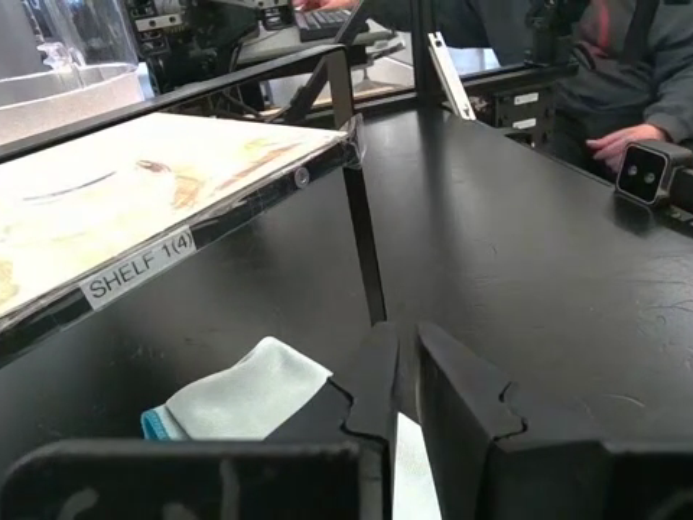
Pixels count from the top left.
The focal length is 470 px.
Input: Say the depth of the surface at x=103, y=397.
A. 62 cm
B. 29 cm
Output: B.
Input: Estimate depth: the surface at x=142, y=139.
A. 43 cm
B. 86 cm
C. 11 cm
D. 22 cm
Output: D.
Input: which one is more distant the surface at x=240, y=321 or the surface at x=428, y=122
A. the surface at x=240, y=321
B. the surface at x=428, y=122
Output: B.
